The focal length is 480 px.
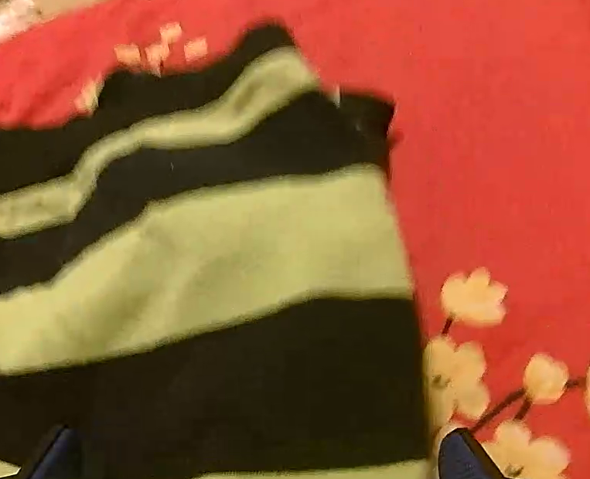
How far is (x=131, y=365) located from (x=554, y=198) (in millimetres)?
171

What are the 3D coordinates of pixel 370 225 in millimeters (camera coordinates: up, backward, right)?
(4, -128, 20)

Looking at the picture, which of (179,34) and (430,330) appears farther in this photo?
(179,34)

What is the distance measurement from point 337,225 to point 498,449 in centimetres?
7.9

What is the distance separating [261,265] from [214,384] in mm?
33

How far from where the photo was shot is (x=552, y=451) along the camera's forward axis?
4.47 inches

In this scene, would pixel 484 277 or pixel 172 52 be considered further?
pixel 172 52

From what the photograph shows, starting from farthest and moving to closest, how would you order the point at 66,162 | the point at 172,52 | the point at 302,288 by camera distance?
the point at 172,52, the point at 66,162, the point at 302,288

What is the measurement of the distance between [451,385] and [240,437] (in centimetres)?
7.0

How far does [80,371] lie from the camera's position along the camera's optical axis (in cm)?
12.4

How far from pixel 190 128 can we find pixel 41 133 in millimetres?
154

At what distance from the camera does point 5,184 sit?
0.696 feet

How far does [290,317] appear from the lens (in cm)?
11.5

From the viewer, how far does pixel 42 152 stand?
0.239 meters

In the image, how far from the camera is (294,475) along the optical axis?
0.315 feet

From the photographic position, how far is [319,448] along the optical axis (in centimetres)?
9.8

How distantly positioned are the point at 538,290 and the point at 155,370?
128 millimetres

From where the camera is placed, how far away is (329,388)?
10.5cm

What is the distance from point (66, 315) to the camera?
0.432 ft

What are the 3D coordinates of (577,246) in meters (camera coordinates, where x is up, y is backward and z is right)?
(0.001, -0.160, 0.108)

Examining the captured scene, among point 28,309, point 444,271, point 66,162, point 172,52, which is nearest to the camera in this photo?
point 28,309

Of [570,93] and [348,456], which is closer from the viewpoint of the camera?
[348,456]

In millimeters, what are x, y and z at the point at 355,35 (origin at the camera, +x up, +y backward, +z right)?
(130, -279, 39)
